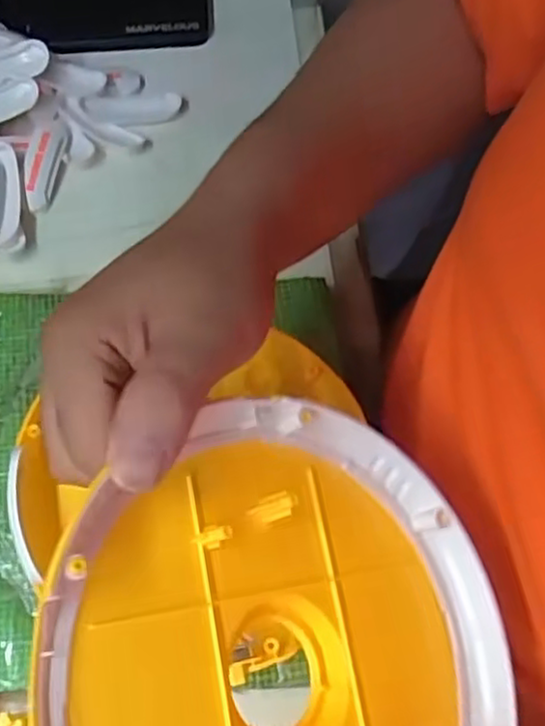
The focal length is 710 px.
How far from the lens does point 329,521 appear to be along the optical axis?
0.275 m

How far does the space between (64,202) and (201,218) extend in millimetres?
239

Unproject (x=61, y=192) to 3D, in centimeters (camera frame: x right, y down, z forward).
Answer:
(-14.5, -11.5, 46.8)

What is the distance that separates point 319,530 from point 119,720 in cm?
10.1

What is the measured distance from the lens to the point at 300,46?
21.39 inches

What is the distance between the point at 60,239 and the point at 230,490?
10.83 inches

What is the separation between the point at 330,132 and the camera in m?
0.323

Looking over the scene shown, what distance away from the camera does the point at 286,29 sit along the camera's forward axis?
54.4 centimetres

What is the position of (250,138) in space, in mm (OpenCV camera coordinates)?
(-12, -97, 311)

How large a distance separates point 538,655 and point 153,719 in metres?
0.190

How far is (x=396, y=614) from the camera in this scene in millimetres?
281

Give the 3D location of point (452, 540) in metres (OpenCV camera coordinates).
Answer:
(0.068, 0.069, 0.290)

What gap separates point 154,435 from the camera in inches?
8.25

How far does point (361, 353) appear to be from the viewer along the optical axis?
0.456 meters

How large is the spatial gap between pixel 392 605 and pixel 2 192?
0.349 meters

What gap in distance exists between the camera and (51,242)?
18.02 inches

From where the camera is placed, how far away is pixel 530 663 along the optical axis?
33.1cm
